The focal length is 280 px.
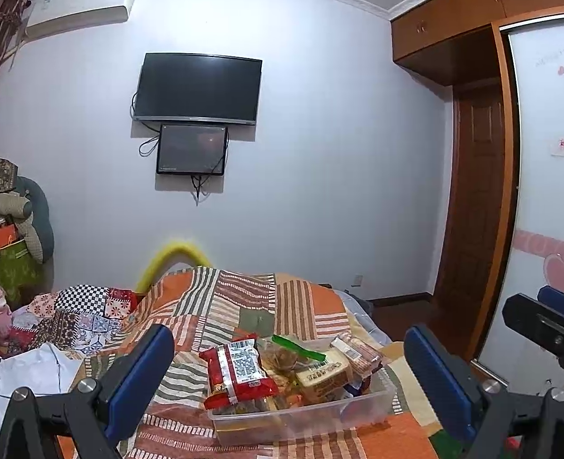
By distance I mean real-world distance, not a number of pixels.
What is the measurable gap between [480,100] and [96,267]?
304.5cm

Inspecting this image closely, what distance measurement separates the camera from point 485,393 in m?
0.06

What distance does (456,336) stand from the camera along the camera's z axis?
5.482 ft

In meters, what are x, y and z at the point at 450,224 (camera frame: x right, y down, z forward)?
(1.439, -0.060, 2.078)

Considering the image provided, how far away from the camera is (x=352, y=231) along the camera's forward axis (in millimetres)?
1940

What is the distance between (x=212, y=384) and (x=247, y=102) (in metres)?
1.53

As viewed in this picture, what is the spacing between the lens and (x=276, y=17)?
1498mm

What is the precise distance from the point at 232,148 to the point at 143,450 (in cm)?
155.0

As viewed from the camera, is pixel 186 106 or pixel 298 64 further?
pixel 298 64

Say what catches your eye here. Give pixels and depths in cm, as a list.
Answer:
- yellow curved tube (174, 247): 156.4 cm
- glossy red packet (237, 373): 30.6 cm
- tan wrapped cake (325, 373): 33.8 cm
- black television (198, 88): 140.3 cm

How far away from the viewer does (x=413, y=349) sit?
0.10 m

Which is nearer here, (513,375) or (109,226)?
(513,375)

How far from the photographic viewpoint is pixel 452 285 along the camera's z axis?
2.01 metres

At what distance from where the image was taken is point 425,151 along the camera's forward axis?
79.92 inches

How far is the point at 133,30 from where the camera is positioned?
124.2 centimetres

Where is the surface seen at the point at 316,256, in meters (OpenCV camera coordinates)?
(0.235, 0.186, 1.888)

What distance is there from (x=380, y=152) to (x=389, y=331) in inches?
50.56

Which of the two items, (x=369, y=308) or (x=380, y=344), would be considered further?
(x=369, y=308)
